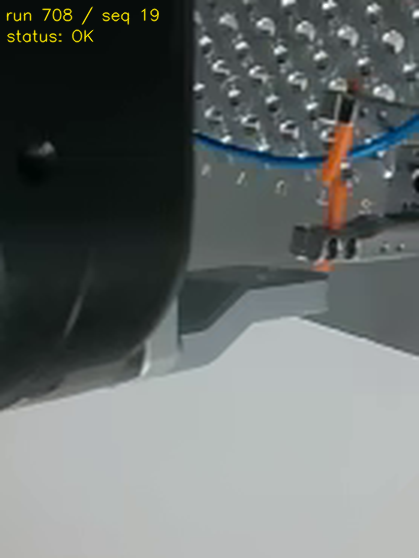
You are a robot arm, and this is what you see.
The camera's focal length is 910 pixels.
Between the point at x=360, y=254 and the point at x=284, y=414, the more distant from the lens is the point at x=284, y=414.
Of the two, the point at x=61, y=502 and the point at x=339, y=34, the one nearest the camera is the point at x=339, y=34.
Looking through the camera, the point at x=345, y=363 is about 14.3in away.
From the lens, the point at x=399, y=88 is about 13.1in away.
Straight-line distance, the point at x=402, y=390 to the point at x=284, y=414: 2.3in.
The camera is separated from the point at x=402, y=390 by 13.7in.
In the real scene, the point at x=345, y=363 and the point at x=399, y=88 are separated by 4.3in, point to point.
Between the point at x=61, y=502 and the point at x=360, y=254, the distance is 13.5in.
